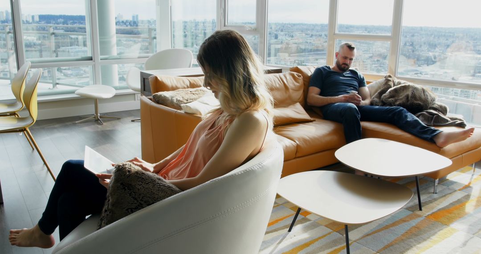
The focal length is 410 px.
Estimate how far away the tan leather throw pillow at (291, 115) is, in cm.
343.6
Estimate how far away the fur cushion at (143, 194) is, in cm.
120.9
